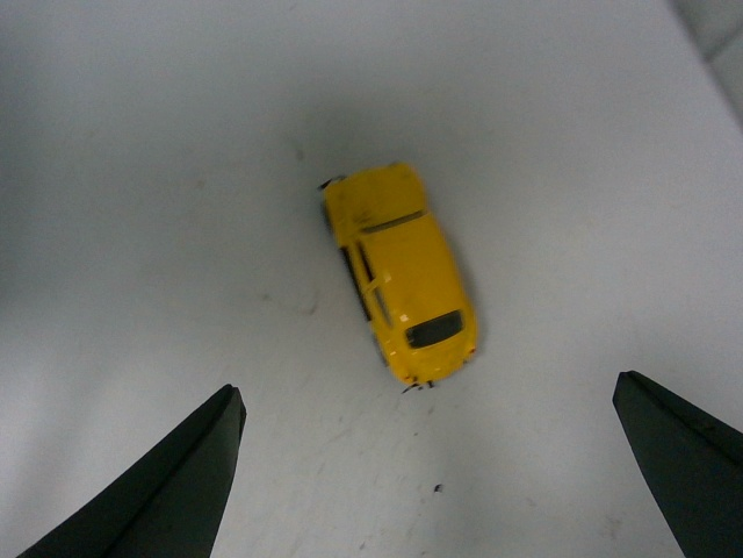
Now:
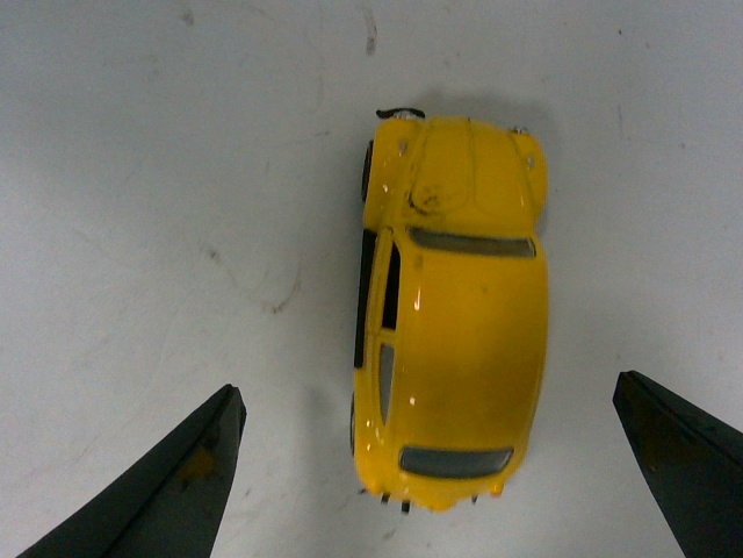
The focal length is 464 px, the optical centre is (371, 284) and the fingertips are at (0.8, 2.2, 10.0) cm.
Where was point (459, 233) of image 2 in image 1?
[385, 221]
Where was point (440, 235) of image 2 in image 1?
[376, 226]
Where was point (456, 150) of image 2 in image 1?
[367, 185]
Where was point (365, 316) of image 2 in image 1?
[359, 288]
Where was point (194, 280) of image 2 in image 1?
[261, 315]
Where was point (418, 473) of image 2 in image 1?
[422, 346]
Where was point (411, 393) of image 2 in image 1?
[396, 300]
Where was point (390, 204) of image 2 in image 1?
[347, 225]
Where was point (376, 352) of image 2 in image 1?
[372, 296]
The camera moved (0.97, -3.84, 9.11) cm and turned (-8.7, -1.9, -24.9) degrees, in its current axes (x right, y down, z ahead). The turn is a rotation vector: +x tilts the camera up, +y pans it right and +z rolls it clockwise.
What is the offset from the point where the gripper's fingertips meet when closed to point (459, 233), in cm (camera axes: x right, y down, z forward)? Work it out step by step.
In image 1: (385, 221)
Lens distortion: small
Corrected for the turn = (385, 221) rotated by (8.7, 1.9, 24.9) degrees = (442, 165)
Disparity in y = 165 - 233 = -68 px
Pixels from centre = 165 - 284 = -119 px
Depth = (focal length · move down - pixels from centre · move ahead) / disparity = (464 · (-3.84) - (-119) · 9.11) / (-68) = (-1781.76 - (-1084.09)) / (-68) = -697.67 / (-68) = 10.3 cm
Right of the camera = (x - centre x) · depth / focal length = (459 - 371) · 10.3 / 464 = 2.0 cm
Down from the camera = (y - centre y) · depth / focal length = (233 - 284) · 10.3 / 464 = -1.1 cm
From the fingertips = (right, down, depth) - fingertips = (2.0, -1.1, 10.3) - (0.8, 2.2, 10.0) = (1.2, -3.3, 0.3) cm
Is that point where the fingertips would close? no
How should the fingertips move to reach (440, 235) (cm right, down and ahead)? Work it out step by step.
In image 1: (376, 226)
Lens distortion: small
Corrected for the turn = (376, 226) rotated by (8.7, 1.9, 24.9) degrees = (431, 166)
Disparity in y = 166 - 235 = -69 px
Pixels from centre = 166 - 284 = -118 px
Depth = (focal length · move down - pixels from centre · move ahead) / disparity = (464 · (-3.84) - (-118) · 9.11) / (-69) = (-1781.76 - (-1074.98)) / (-69) = -706.78 / (-69) = 10.2 cm
Right of the camera = (x - centre x) · depth / focal length = (440 - 371) · 10.2 / 464 = 1.5 cm
Down from the camera = (y - centre y) · depth / focal length = (235 - 284) · 10.2 / 464 = -1.1 cm
From the fingertips = (right, down, depth) - fingertips = (1.5, -1.1, 10.2) - (0.8, 2.2, 10.0) = (0.7, -3.3, 0.2) cm
Is that point where the fingertips would close? no
